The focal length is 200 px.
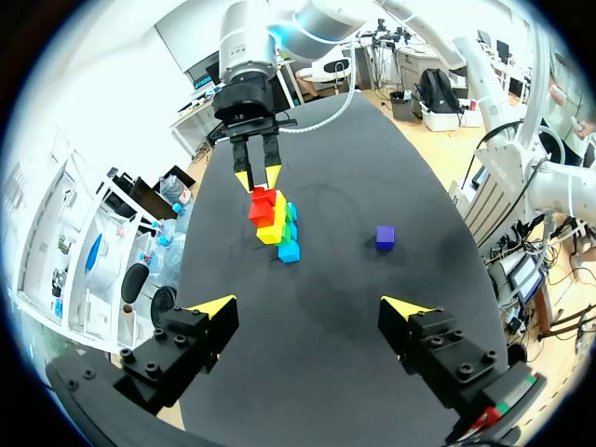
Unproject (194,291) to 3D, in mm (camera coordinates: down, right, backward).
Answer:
(155, -273, -399)

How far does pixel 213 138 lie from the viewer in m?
2.314

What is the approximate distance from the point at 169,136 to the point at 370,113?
289.3 cm

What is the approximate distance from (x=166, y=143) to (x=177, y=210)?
5.832 feet

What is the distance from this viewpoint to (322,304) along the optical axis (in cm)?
30.9

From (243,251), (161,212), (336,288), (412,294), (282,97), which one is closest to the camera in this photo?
(412,294)

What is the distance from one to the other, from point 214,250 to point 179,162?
2742 mm

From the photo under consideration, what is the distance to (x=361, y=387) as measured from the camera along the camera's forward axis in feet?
0.707

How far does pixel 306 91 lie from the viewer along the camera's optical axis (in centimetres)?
230.8

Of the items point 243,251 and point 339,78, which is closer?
point 243,251

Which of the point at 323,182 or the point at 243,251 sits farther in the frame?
the point at 323,182

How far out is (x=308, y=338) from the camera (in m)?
0.284

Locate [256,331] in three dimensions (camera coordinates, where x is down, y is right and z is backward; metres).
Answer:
(0.189, -0.093, -0.315)

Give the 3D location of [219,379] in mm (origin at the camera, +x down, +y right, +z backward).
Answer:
(302, -175, -274)

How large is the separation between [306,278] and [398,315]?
0.263 m

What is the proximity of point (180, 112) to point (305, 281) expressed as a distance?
3.328 m

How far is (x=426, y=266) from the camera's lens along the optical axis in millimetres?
283

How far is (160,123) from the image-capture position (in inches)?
75.53

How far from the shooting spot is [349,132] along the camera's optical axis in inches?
20.70

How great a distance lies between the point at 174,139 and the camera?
223.3cm

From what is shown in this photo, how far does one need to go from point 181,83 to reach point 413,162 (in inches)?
145.68

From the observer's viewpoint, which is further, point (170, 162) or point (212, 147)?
point (212, 147)

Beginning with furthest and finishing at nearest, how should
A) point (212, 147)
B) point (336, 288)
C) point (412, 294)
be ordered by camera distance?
1. point (212, 147)
2. point (336, 288)
3. point (412, 294)
